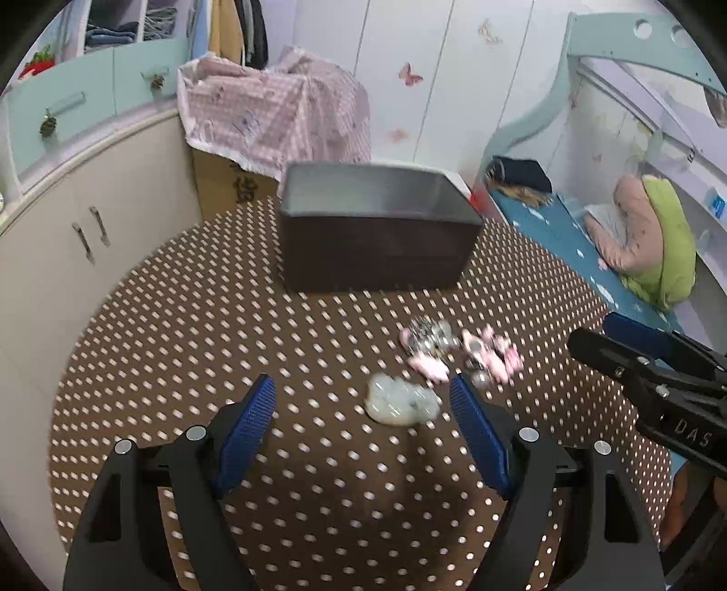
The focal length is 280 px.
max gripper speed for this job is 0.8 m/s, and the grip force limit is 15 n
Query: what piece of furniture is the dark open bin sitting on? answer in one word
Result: table
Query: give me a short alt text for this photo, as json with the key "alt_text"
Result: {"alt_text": "a robot gripper with blue pads reaching over a brown polka dot tablecloth with a dark open bin and some small pink and silvery items"}
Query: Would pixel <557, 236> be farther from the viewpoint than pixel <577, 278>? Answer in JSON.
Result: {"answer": true}
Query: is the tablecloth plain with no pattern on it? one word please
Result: no
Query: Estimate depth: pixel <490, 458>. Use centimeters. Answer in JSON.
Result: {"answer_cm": 7.0}
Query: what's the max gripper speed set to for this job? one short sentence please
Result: the max gripper speed is set to 0.8 m/s.
